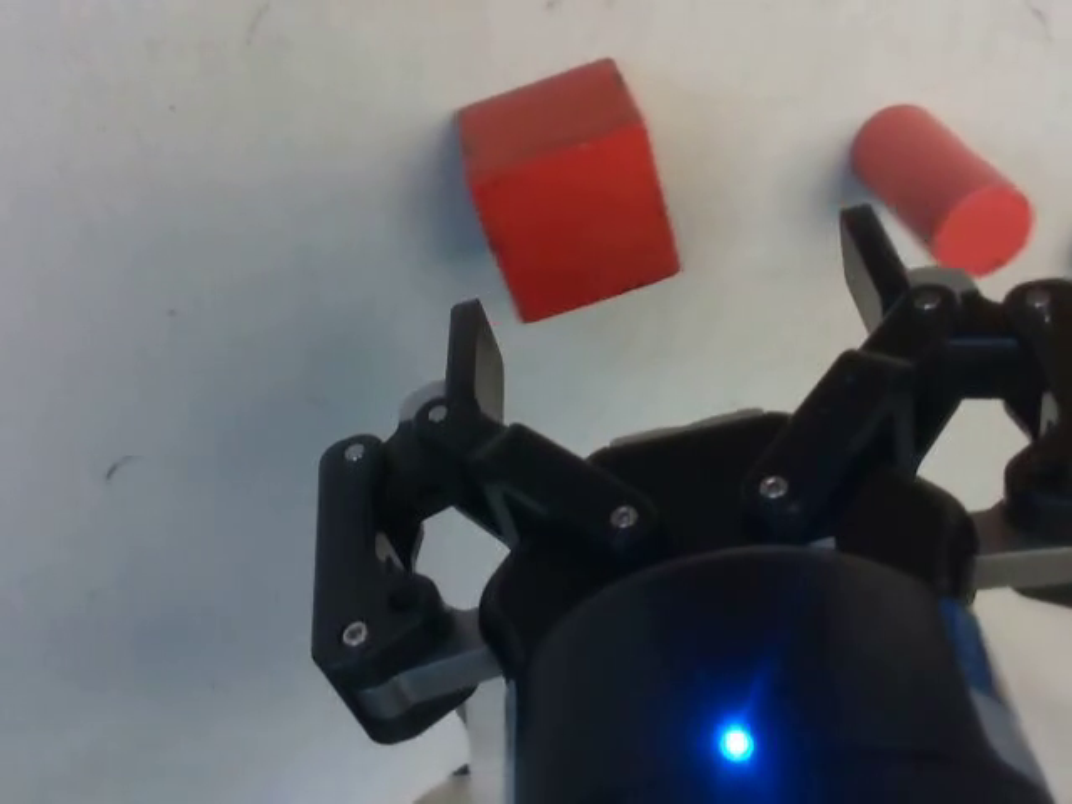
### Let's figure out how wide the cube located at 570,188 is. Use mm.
49 mm, roughly.

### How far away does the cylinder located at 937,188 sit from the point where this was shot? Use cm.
Approximately 28.0 cm.

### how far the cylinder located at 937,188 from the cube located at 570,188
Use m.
It's about 0.101 m.

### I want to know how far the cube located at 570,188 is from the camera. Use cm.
Looks like 26.7 cm.

